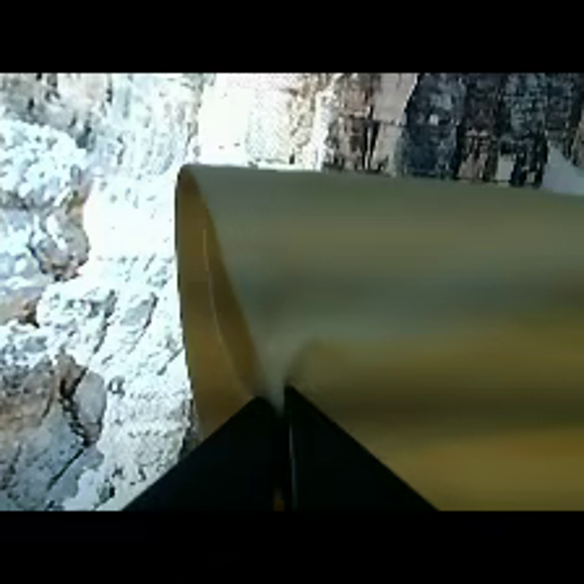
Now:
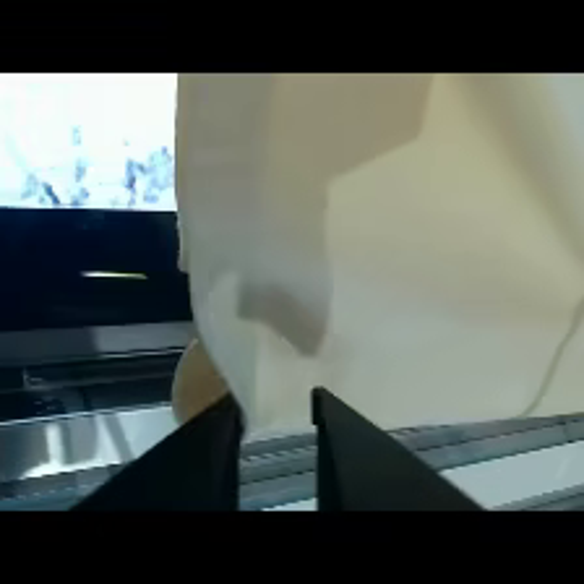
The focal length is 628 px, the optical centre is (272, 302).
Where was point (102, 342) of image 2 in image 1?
out of view
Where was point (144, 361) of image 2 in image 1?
out of view
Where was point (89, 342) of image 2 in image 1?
out of view
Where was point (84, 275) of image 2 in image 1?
out of view
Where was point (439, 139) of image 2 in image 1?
out of view
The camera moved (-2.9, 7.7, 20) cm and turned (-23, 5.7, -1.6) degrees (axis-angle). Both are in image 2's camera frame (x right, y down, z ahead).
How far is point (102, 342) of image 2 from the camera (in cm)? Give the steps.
Match in image 1: out of view, so can't triangulate
Estimated depth ≈ 18.1 cm
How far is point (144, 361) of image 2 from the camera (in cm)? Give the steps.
Match in image 1: out of view, so can't triangulate
Estimated depth ≈ 18.9 cm
